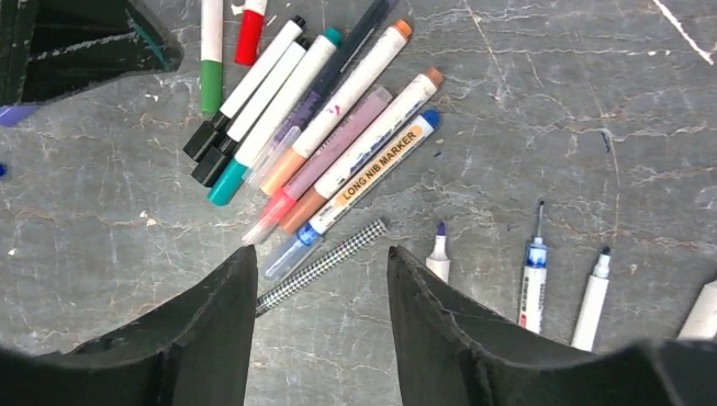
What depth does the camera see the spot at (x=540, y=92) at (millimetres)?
259
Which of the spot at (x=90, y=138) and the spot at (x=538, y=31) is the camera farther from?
spot at (x=90, y=138)
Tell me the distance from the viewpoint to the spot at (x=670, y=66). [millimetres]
251
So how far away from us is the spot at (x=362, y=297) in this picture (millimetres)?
278
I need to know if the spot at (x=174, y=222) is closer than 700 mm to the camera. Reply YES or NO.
YES
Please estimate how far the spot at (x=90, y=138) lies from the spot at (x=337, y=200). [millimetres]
171
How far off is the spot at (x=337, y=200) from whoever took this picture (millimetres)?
266
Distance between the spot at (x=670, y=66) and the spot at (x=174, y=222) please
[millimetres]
290
